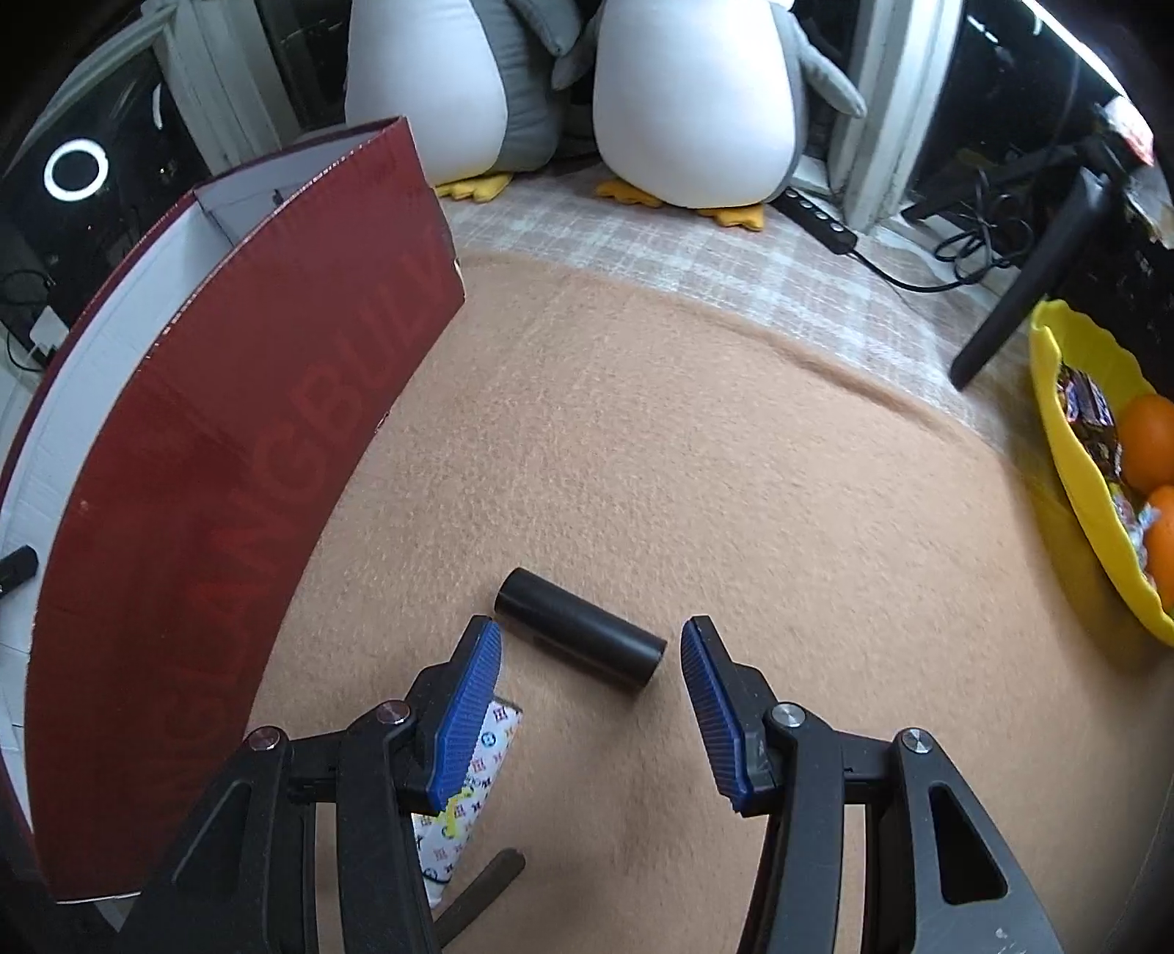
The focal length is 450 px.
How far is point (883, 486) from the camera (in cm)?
15.4
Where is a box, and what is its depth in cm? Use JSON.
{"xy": [219, 514], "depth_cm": 10.5}
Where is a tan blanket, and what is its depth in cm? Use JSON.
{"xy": [734, 456], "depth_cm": 16.2}
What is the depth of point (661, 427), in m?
0.17
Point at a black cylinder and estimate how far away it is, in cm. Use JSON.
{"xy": [579, 638], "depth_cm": 12.8}
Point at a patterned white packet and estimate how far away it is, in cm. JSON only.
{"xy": [481, 786], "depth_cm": 11.5}
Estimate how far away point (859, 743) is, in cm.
6.7
